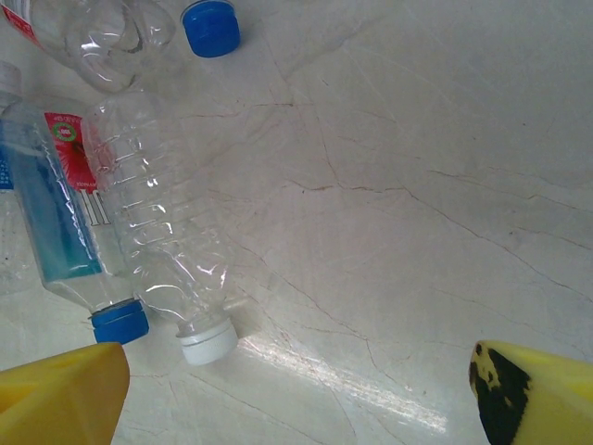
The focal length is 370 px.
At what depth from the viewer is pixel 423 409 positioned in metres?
0.193

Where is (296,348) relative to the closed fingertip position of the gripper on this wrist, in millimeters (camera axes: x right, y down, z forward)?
(1, 39, 124)

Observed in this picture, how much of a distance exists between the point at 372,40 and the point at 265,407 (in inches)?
8.85

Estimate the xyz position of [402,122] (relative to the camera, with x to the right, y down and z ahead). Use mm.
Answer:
(60, -54, 196)

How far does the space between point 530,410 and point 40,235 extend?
24.4 cm

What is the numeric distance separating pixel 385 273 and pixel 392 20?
138 mm

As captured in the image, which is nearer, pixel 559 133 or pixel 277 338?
pixel 559 133

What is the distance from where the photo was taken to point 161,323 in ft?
0.817

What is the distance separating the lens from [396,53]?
19.7 centimetres

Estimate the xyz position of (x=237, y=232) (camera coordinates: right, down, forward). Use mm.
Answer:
(-34, 5, 229)

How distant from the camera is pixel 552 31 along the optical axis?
173 mm

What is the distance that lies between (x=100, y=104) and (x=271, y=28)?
4.29 inches

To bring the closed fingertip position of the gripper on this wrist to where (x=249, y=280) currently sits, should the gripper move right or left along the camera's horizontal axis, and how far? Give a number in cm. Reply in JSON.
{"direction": "left", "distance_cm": 2.8}

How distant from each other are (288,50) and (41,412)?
0.210 m

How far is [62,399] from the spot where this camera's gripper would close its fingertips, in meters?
0.051

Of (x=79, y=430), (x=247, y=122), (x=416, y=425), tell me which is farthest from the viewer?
(x=247, y=122)

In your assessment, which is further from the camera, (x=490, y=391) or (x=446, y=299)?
(x=446, y=299)

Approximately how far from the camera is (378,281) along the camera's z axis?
0.201 m

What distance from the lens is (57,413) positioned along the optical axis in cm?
6.8

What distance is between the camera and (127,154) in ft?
0.652

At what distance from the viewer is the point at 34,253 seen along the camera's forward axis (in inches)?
8.59

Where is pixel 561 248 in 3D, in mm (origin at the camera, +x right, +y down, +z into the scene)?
(129, 12, 172)

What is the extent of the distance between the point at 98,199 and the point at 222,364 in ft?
0.422

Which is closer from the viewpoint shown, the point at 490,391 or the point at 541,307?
the point at 490,391

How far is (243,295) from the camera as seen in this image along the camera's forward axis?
0.228 m

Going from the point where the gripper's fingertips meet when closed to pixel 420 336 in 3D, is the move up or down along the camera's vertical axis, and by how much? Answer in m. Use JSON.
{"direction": "down", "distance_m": 0.025}

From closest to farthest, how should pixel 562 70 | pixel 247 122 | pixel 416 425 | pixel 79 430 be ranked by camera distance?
pixel 79 430, pixel 562 70, pixel 416 425, pixel 247 122
